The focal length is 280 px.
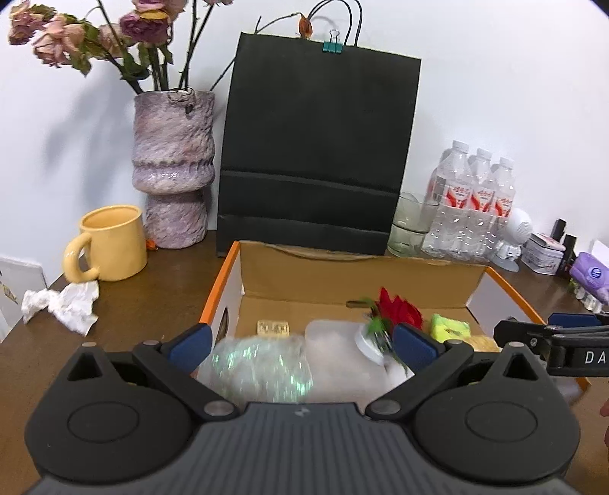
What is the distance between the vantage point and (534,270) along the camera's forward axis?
51.4 cm

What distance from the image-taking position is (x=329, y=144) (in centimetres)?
35.2

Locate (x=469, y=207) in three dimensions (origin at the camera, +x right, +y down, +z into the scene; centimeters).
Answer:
(31.0, -8.8, 45.7)

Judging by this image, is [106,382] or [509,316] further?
[509,316]

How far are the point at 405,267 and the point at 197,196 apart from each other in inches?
12.28

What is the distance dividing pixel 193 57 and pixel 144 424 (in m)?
0.510

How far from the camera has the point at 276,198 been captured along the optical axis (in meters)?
0.380

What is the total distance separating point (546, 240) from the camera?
0.491m

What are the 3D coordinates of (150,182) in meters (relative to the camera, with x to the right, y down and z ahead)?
(-0.209, -0.100, 0.342)

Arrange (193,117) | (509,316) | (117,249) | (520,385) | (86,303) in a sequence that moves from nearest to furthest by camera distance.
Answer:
(520,385)
(86,303)
(509,316)
(117,249)
(193,117)

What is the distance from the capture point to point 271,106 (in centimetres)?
32.9

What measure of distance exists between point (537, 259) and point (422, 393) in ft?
2.248

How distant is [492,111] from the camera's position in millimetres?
417

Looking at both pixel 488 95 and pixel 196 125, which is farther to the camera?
pixel 488 95

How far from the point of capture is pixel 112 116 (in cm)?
40.0

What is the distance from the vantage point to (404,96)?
1.035 feet

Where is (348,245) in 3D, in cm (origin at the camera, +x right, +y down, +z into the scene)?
(6.7, -1.4, 41.0)

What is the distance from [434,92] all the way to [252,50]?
1.064 ft

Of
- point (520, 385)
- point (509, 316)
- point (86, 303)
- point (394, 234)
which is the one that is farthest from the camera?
point (394, 234)

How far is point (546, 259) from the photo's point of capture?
0.490 meters

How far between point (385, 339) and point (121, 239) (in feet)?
1.032

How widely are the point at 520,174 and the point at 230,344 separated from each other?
0.656m

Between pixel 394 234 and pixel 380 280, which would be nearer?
pixel 380 280
